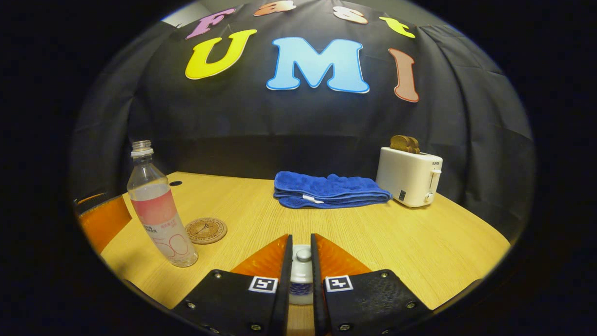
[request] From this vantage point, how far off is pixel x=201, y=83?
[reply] 18.6 in
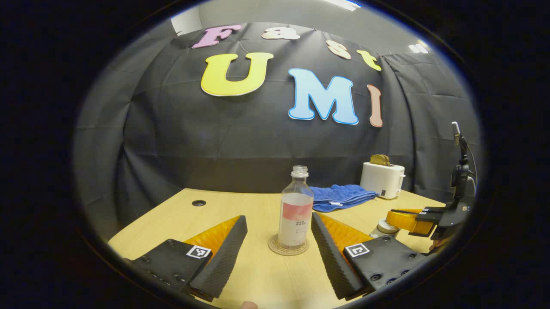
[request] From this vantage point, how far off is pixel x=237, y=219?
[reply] 5.0 in
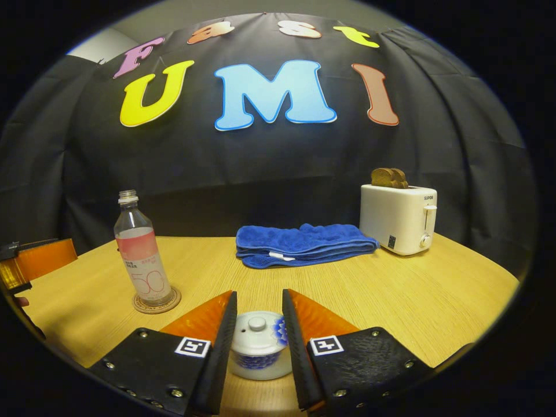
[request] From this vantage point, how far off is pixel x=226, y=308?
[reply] 4.2 in
